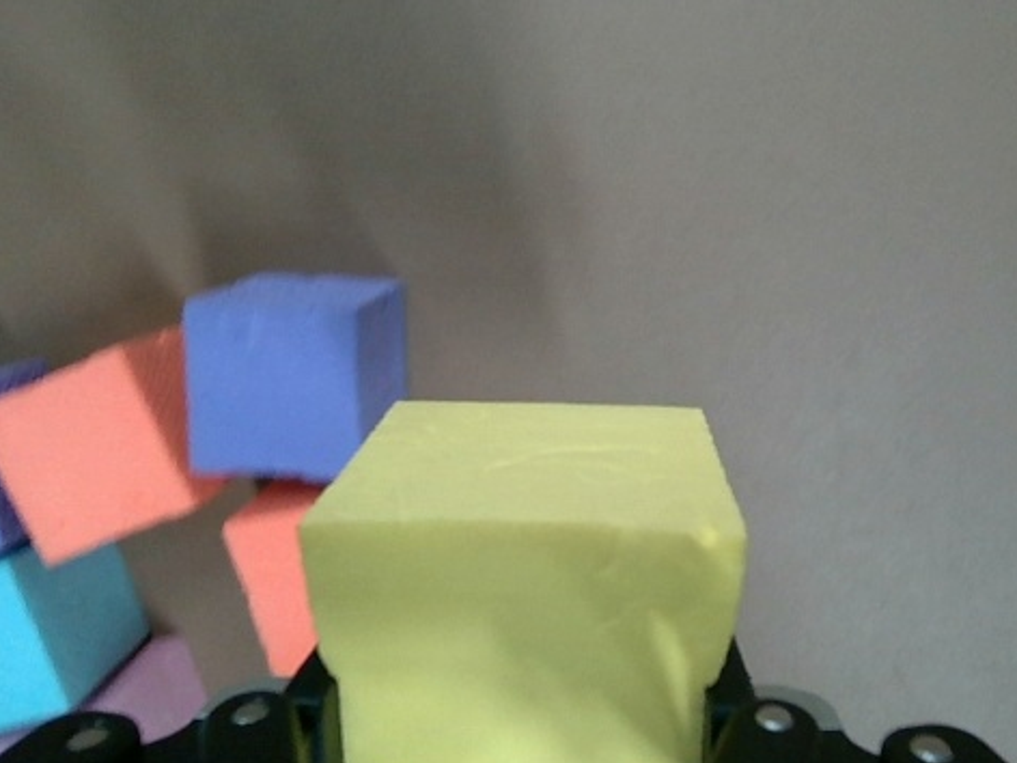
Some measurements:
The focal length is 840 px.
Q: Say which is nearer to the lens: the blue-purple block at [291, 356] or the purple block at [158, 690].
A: The blue-purple block is closer to the camera.
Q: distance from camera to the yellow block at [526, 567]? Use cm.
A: Depth: 12.2 cm.
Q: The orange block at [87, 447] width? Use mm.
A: 65 mm wide.
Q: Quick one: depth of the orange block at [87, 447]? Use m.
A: I'd say 0.280 m.
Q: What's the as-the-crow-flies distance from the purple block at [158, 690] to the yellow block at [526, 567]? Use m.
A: Around 0.289 m, point to point.
